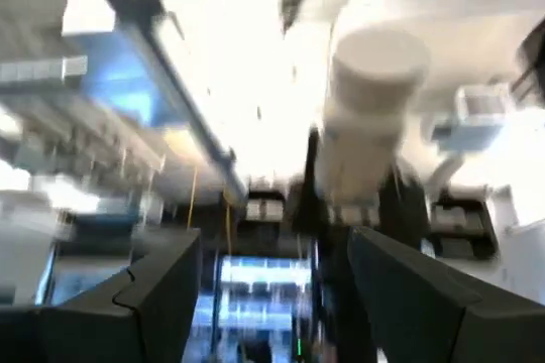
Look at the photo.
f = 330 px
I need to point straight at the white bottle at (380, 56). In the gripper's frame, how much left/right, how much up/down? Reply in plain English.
It's 1.9 inches right and 2.3 inches up in the gripper's frame.
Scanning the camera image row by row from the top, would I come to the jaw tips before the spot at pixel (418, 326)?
Yes.
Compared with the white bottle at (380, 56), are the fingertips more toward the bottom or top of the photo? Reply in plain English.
The fingertips are closer to the bottom edge than the white bottle at (380, 56).
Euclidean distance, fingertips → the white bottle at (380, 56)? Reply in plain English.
Estimated at 3.6 inches.
